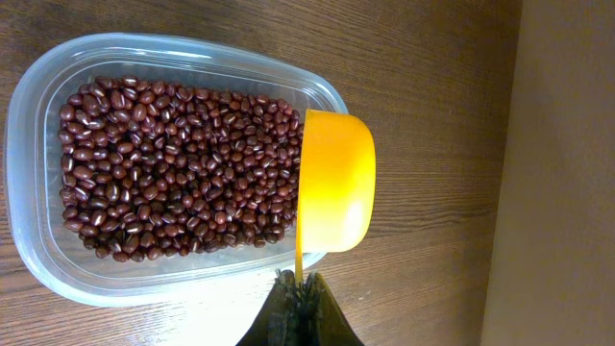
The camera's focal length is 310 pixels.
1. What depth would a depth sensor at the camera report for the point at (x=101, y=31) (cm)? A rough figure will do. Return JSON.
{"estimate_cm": 18}
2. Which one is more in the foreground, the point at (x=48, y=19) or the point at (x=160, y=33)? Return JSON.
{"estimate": "point at (x=48, y=19)"}
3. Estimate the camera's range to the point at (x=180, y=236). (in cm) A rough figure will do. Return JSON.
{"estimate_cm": 17}
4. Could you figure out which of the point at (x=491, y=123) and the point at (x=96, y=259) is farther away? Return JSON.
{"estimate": "point at (x=491, y=123)"}
